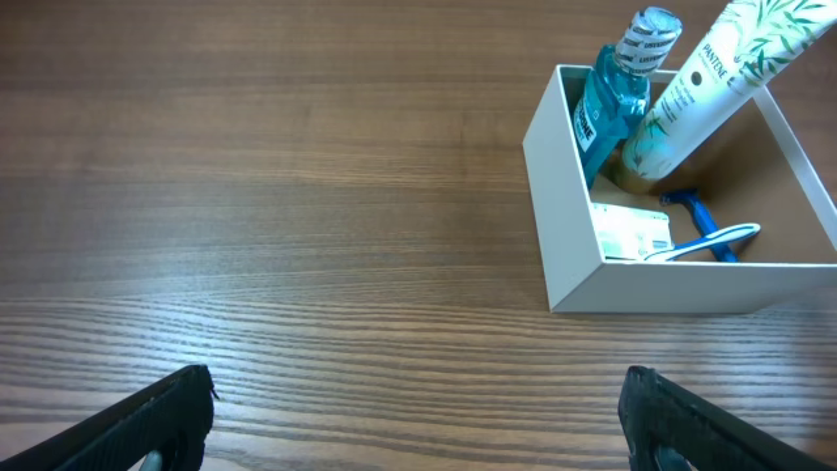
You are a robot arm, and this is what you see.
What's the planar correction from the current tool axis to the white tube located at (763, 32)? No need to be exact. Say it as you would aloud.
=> right two hundred twenty-six millimetres, up seventy-one millimetres
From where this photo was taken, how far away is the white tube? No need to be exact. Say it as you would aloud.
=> two hundred seventy-five millimetres
